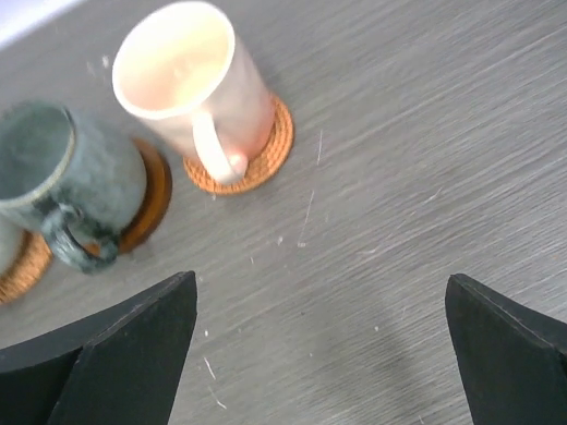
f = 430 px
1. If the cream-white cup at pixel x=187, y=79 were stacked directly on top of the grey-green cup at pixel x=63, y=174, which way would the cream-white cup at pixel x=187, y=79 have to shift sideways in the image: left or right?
Left
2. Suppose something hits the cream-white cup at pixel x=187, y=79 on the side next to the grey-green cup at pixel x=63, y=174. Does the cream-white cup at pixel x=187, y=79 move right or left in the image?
Right
